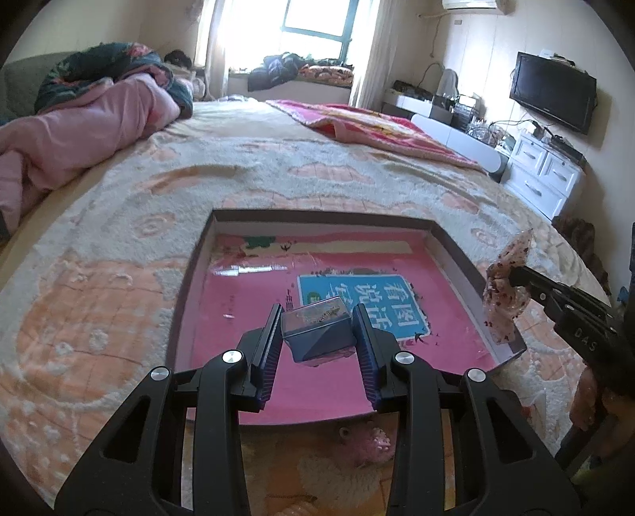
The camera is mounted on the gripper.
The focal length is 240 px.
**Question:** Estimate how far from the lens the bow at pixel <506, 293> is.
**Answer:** 15.8 centimetres.

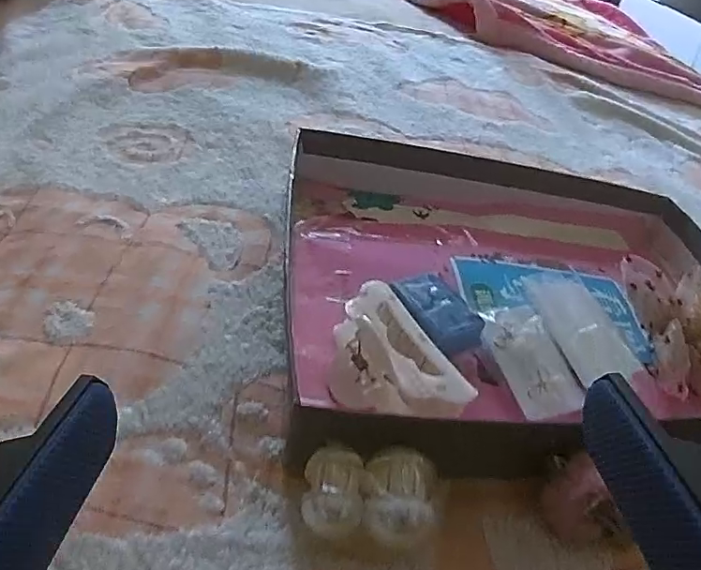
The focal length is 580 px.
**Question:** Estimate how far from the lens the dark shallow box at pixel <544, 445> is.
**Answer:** 21.1 centimetres.

